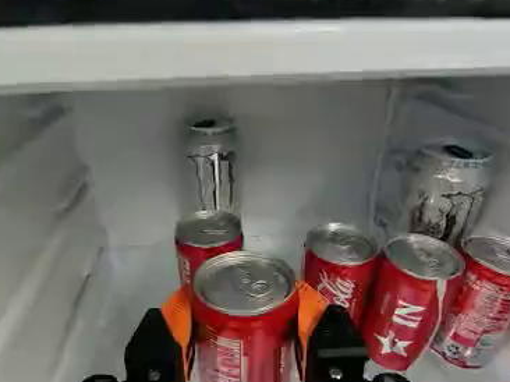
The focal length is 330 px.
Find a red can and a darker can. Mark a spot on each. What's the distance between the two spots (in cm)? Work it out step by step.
Red can: at (418, 273), depth: about 22.6 cm
Darker can: at (342, 253), depth: about 24.3 cm
Difference across the image: about 4.9 cm
Depth difference = 24.3 - 22.6 = 1.7 cm
Distance = sqrt(difference across the image^2 + depth difference^2) = sqrt(4.9^2 + 1.7^2) = 5.2 cm
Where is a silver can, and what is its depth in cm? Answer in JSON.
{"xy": [449, 183], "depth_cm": 26.1}
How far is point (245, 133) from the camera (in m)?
0.39
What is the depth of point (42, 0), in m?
0.10
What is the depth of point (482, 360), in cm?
26.6
